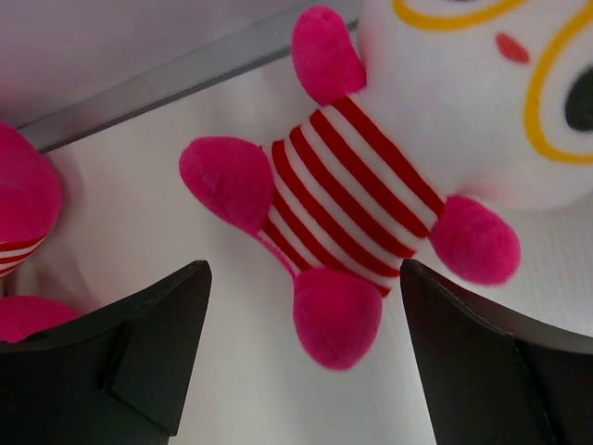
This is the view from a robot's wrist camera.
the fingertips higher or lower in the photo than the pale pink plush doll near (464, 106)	lower
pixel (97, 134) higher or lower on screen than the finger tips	higher
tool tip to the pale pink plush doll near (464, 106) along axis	2.5 centimetres
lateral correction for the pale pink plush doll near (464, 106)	right by 5.3 centimetres
